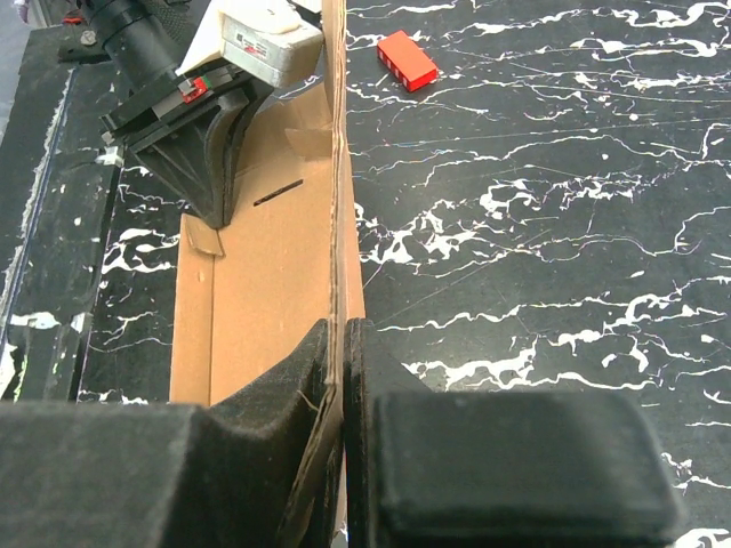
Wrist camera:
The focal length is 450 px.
Operator: 20 mm: is the red block wider than that?
Robot: Yes.
Operator: how far is the red block located at x=400, y=51 from the box located at x=255, y=279 in real life
(Unit: millimeters)
Robot: Approximately 247 mm.
